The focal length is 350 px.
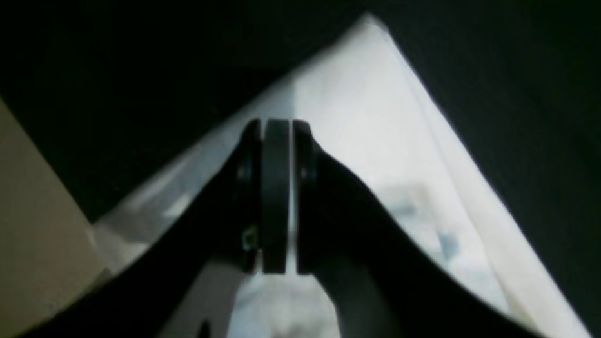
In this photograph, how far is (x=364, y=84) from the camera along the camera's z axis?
0.566ft

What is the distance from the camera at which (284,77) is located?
180mm

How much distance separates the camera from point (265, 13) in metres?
0.176

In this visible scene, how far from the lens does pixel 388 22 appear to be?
0.167 metres

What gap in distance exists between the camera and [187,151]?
198 mm

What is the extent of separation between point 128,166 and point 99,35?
0.249 feet

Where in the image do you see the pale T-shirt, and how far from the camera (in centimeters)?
[386,136], 17.5 centimeters

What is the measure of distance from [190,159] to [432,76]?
131mm

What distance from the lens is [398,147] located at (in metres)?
0.175

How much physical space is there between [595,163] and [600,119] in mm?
19

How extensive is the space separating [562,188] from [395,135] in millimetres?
78

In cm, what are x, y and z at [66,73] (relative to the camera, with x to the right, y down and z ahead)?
(-14.0, -5.7, 20.5)

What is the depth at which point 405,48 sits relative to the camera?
0.551ft

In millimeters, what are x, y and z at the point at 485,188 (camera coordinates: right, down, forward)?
(87, 9, 172)

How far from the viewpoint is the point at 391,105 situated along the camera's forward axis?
6.78 inches
